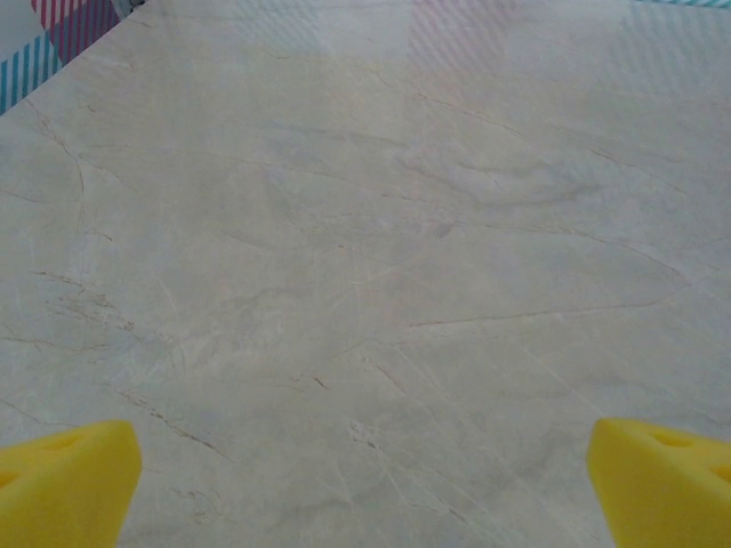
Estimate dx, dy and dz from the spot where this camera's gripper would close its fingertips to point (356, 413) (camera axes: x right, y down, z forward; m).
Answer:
(-0.001, 0.011, 0.057)

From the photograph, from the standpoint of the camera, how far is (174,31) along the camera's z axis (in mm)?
316

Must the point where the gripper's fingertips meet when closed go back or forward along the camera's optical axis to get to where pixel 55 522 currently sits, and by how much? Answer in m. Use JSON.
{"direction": "back", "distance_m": 0.023}

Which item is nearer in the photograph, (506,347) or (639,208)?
(506,347)

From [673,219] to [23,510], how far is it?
0.810ft

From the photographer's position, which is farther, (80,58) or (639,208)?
(80,58)

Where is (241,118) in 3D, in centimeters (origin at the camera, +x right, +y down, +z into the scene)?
(-6.6, -8.9, 25.2)

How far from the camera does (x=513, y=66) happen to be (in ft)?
0.94

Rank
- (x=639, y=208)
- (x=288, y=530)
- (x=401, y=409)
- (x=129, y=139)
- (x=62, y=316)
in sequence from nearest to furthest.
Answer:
(x=288, y=530)
(x=401, y=409)
(x=62, y=316)
(x=639, y=208)
(x=129, y=139)

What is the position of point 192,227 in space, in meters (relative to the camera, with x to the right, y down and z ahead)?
(-0.075, -0.021, 0.201)

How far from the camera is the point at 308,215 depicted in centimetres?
20.6

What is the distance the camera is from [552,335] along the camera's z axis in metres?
0.17

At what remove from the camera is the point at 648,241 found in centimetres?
19.7

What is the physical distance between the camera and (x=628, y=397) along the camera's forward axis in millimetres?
153

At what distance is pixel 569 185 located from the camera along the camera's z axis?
21.9cm

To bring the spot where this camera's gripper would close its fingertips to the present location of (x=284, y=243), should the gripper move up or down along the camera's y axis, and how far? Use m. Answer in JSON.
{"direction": "up", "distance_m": 0.049}

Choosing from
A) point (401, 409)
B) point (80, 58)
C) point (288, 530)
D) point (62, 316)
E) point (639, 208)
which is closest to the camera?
point (288, 530)

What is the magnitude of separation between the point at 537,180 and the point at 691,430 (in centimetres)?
12.5

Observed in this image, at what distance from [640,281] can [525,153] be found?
88mm

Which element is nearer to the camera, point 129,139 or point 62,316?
point 62,316

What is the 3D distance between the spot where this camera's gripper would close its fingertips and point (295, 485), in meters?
0.06

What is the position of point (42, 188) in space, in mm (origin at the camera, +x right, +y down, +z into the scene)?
(-155, -42, 217)

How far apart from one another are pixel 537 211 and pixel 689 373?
8.9cm

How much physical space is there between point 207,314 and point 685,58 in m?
0.34

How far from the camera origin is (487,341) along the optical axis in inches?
6.55

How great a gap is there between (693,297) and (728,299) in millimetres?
13

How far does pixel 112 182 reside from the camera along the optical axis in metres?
0.22
